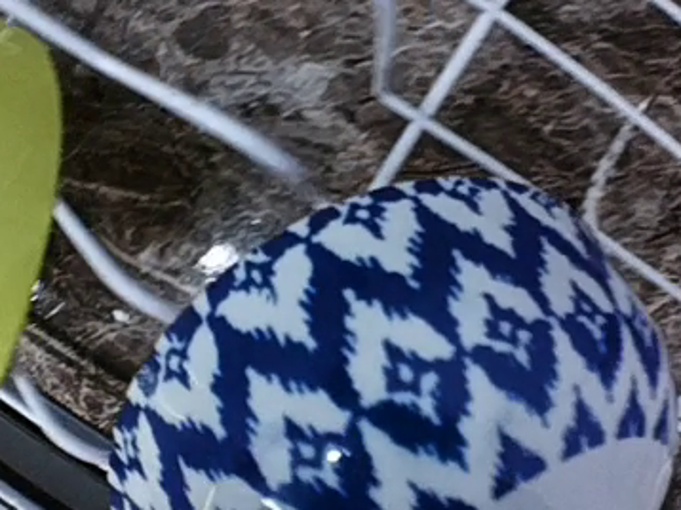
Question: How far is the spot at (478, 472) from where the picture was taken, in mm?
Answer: Around 72 mm.

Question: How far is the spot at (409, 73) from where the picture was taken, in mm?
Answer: Around 171 mm.

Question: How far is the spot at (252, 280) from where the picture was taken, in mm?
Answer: Around 83 mm.

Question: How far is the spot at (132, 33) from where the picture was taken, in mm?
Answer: Around 176 mm.

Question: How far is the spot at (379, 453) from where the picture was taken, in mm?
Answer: Around 72 mm.

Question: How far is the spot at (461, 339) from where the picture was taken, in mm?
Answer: Around 75 mm.

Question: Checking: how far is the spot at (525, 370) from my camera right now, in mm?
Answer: Around 76 mm.

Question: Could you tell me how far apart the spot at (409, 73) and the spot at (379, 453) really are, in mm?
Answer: Around 123 mm.

